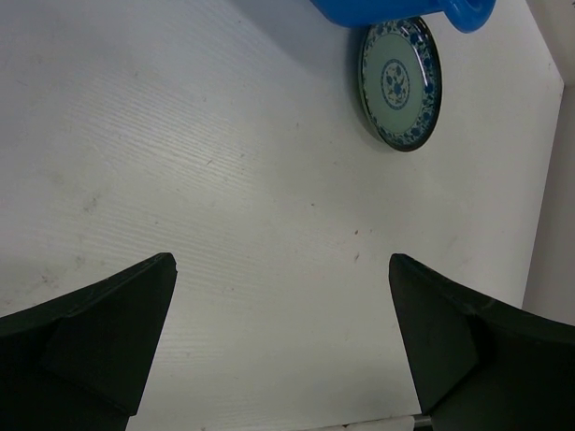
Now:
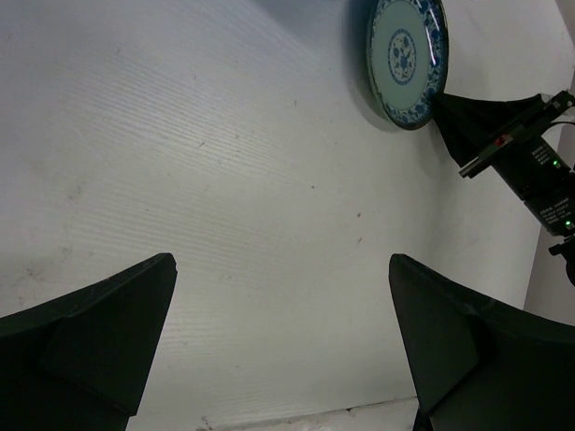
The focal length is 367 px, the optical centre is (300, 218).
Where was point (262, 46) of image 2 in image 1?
[267, 72]
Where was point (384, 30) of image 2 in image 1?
[376, 60]
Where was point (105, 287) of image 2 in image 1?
on the gripper
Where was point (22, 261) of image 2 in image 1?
[39, 268]
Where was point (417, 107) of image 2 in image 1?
[413, 130]
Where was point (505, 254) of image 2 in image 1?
[498, 274]
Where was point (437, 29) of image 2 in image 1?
[429, 58]
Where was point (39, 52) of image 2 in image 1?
[65, 76]
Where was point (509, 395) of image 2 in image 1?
on the gripper
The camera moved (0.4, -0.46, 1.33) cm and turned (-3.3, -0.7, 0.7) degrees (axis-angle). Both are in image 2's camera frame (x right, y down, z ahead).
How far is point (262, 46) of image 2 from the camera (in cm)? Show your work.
Match in image 1: (267, 72)
Lens distortion: small
With the camera's turn undone = (267, 72) rotated by (3.3, 0.7, -0.7) degrees = (269, 47)
Disparity in x = 269 - 262 = 7 px, too small to triangulate
Depth: about 27.0 cm
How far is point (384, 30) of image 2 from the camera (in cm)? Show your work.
Match in image 1: (376, 60)
Lens distortion: small
With the camera's turn undone = (376, 60) rotated by (3.3, 0.7, -0.7) degrees = (381, 33)
Disparity in x = 381 - 384 = -3 px, too small to triangulate
Depth: about 34.6 cm
